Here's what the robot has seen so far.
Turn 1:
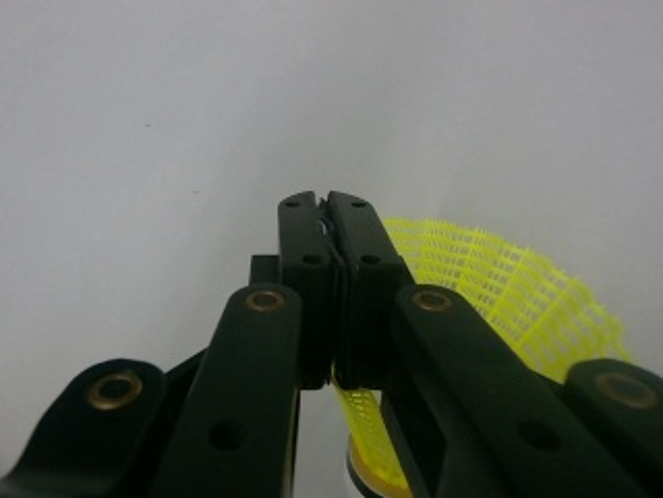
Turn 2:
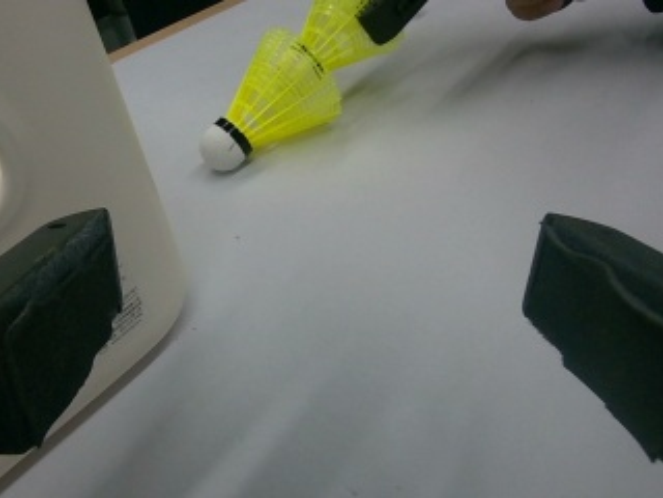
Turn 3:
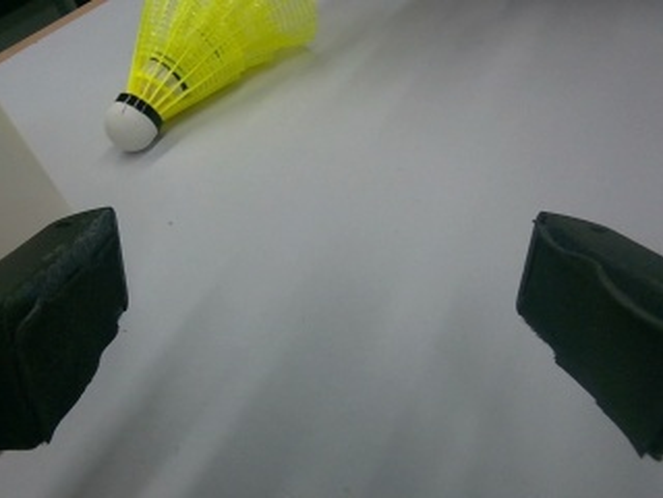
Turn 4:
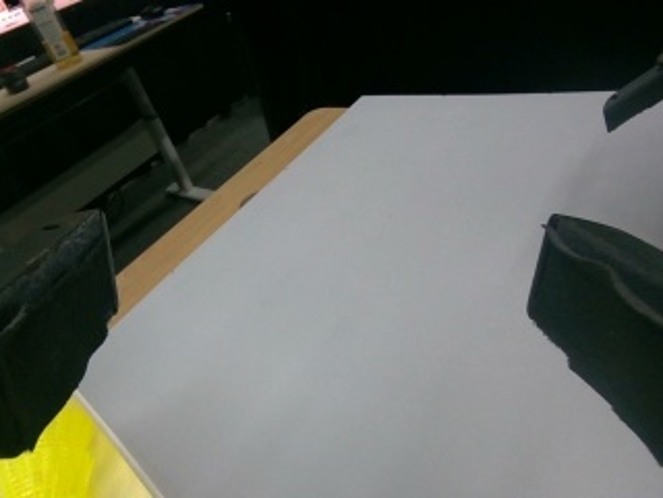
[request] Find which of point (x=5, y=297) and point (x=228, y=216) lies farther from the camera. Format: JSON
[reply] {"estimate": "point (x=228, y=216)"}
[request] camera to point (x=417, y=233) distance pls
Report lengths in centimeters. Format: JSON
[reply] {"estimate_cm": 41.4}
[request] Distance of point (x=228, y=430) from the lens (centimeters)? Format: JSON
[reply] {"estimate_cm": 30.0}
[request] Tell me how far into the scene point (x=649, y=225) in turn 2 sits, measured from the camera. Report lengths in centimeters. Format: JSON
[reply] {"estimate_cm": 20.1}
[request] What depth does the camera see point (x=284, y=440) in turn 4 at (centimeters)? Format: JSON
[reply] {"estimate_cm": 28.7}
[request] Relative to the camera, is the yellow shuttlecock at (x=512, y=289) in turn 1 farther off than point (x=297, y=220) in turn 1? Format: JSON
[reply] {"estimate": true}
